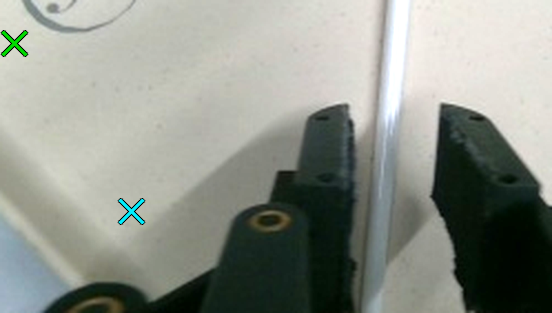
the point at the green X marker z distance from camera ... 122 millimeters
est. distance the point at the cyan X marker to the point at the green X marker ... 50 millimeters
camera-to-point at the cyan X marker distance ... 115 millimeters
